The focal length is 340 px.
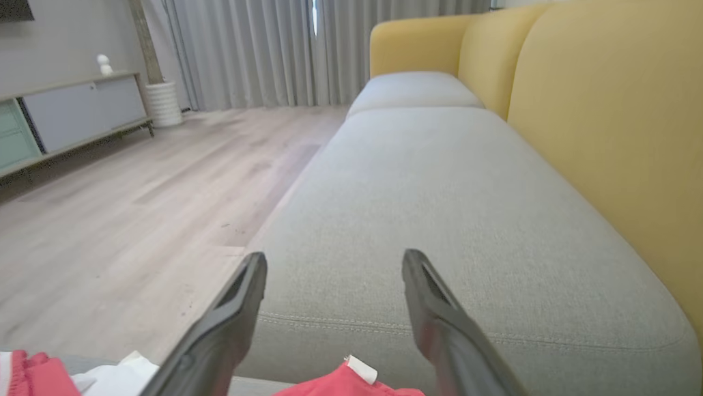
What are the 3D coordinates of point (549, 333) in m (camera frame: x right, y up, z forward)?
(0.203, -0.139, 0.340)

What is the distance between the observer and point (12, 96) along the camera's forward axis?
1611 mm

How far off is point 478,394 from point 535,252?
0.43 metres

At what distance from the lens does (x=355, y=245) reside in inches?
17.95

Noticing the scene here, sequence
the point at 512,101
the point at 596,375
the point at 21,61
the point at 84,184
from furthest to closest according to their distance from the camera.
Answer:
the point at 21,61, the point at 84,184, the point at 512,101, the point at 596,375

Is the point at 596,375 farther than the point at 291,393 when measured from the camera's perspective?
Yes

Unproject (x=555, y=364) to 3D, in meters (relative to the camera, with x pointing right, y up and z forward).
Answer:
(0.206, -0.167, 0.329)

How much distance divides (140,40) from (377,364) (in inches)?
131.02

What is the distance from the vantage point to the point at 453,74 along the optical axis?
2354 mm

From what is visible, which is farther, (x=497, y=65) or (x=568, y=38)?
(x=497, y=65)

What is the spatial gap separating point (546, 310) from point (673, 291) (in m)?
0.21

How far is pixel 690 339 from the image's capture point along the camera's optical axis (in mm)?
346

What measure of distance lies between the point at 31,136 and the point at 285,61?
2203mm

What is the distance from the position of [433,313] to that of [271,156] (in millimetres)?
2026

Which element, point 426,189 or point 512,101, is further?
point 512,101

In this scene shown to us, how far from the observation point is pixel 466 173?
657mm

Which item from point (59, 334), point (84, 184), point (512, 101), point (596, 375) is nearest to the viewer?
point (596, 375)

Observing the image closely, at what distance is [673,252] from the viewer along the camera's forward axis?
43.4 centimetres

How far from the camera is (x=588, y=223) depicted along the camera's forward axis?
506 millimetres

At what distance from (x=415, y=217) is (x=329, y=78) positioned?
3109 mm

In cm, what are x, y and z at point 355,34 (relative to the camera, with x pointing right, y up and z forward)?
(3.4, 146.5, 319.6)

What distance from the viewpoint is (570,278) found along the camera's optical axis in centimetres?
39.0

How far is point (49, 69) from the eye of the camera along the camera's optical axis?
7.093 ft
